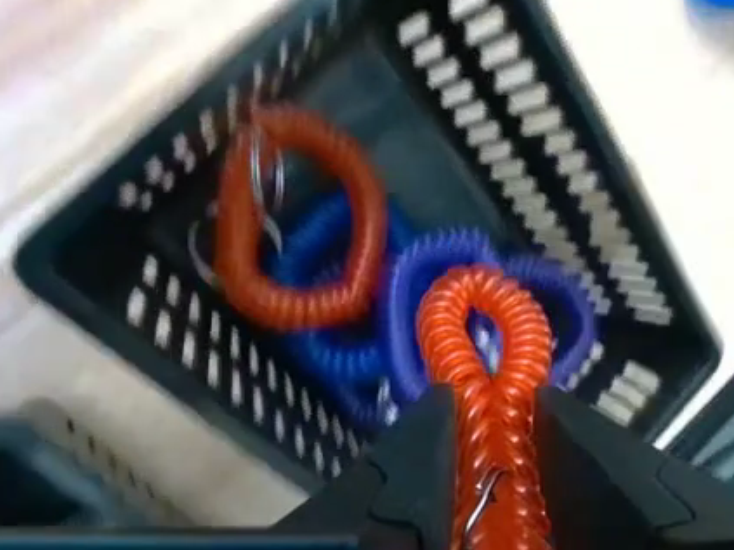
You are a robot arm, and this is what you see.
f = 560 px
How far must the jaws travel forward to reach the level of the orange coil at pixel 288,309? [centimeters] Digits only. 3.8
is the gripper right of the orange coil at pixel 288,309 Yes.
